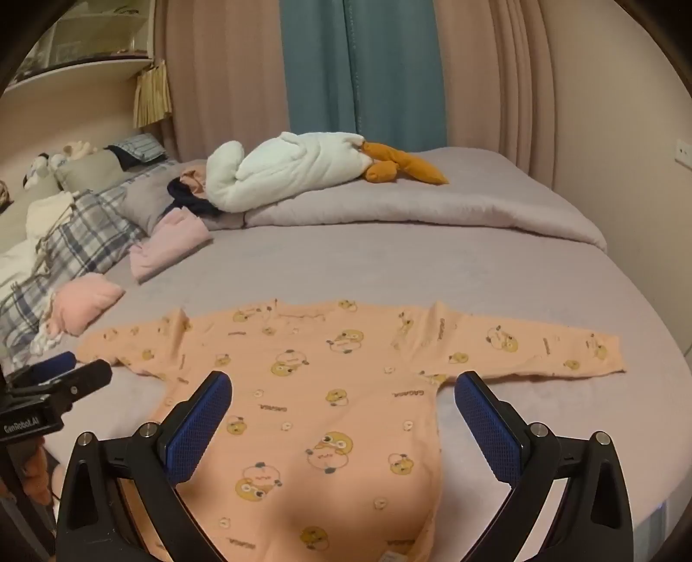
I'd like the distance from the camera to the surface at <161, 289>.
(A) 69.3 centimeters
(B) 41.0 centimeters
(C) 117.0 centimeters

(B)

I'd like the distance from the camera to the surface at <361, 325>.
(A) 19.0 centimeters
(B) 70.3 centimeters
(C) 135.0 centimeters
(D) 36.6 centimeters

(D)

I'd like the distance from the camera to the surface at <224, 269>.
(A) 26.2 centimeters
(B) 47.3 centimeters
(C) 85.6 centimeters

(B)

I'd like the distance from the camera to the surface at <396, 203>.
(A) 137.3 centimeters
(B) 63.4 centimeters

(B)

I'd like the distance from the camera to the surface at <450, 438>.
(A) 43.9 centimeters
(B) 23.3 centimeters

(B)

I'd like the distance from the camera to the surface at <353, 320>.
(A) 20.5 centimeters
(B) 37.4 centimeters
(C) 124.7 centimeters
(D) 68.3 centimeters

(B)

